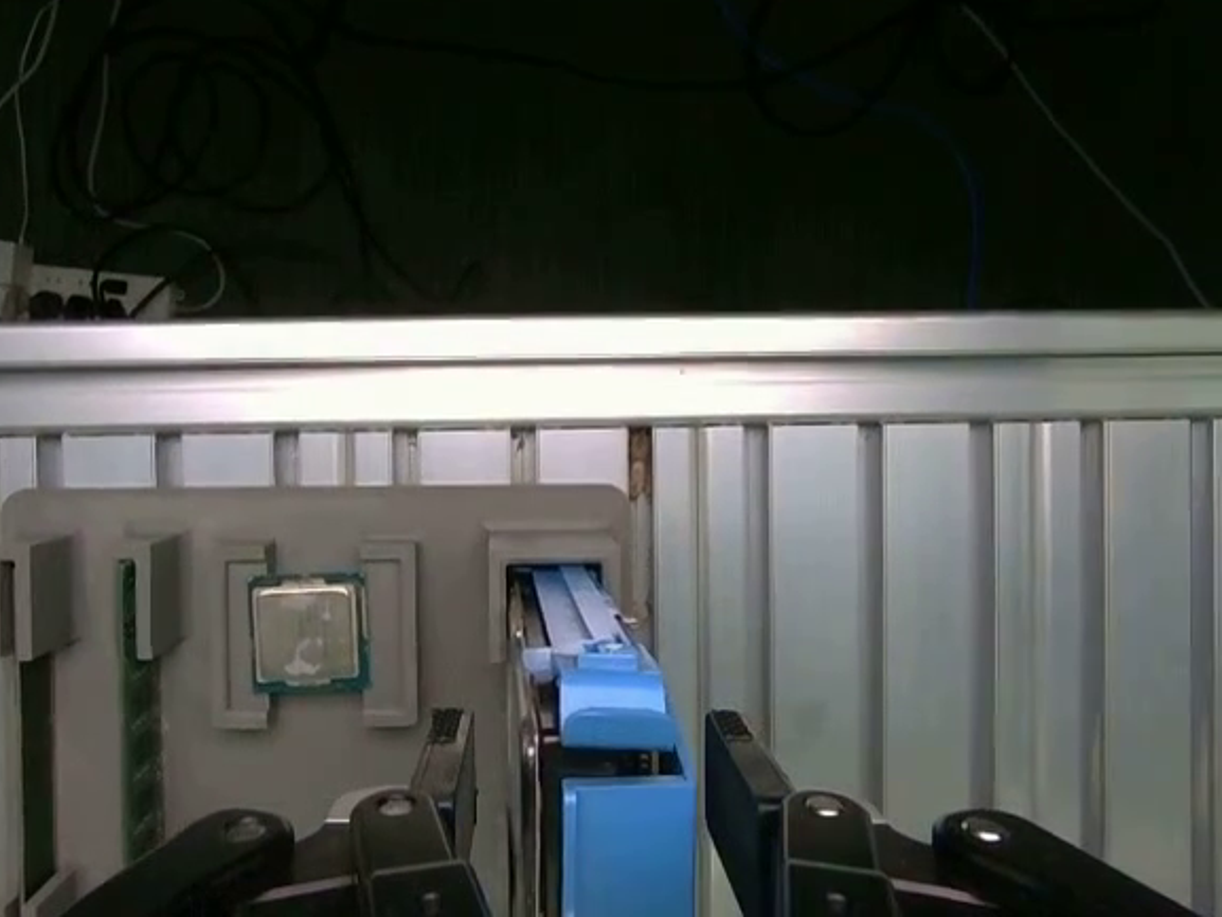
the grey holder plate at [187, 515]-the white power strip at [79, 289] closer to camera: grey holder plate
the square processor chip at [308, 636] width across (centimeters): 3.6
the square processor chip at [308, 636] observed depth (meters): 0.263
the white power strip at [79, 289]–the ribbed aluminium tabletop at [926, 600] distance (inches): 43.8
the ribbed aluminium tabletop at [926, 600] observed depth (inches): 11.4
